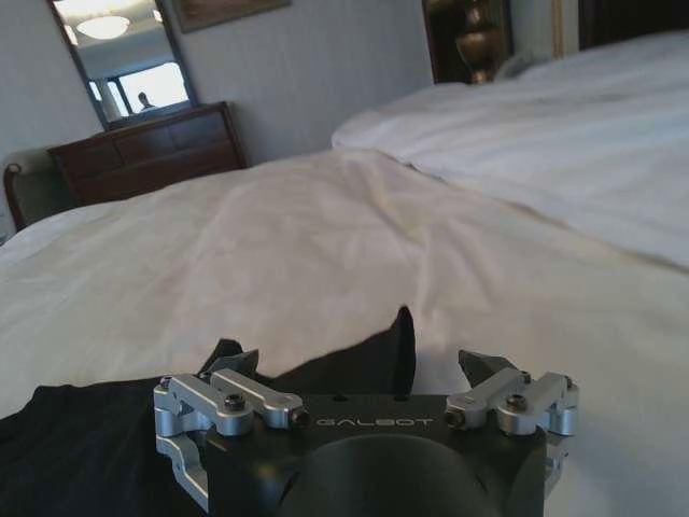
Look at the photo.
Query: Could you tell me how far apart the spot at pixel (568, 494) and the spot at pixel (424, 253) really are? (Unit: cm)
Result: Approximately 27.1cm.
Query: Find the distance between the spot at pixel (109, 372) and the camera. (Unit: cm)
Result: Approximately 36.5cm.
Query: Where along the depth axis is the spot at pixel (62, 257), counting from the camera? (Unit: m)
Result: Approximately 0.761m.
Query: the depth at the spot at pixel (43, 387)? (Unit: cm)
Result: Approximately 35.5cm.
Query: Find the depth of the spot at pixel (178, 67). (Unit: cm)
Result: Approximately 293.0cm.
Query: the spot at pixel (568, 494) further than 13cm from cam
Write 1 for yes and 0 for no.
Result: 1
